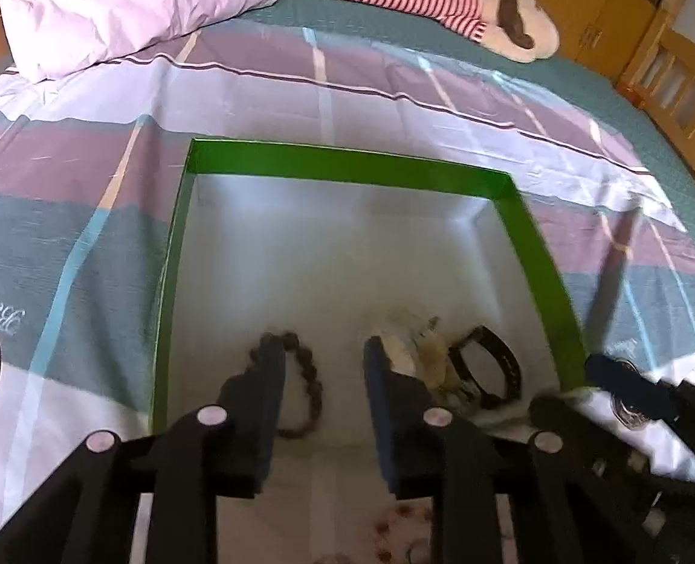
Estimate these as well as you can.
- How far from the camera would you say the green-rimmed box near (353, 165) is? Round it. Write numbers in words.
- twenty-eight centimetres
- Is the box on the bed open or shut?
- Open
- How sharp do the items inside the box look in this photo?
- They look somewhat blurry and lacking in fine detail.
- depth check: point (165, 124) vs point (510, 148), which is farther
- point (510, 148)
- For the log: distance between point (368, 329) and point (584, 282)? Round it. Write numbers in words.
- twenty-eight centimetres
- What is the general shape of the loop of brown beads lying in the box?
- An oval ring
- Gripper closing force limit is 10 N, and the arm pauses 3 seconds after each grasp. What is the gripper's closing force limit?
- The gripper's closing force limit is 10 N.
